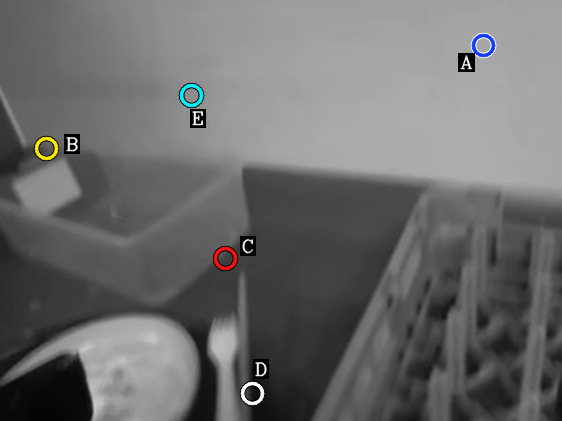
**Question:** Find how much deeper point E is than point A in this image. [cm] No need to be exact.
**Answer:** 25 centimeters

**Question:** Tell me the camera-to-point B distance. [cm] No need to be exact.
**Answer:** 107 centimeters

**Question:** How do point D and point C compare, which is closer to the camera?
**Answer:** point D

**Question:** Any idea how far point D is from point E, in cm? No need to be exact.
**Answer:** 52 centimeters

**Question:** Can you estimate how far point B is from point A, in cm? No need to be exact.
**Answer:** 88 centimeters

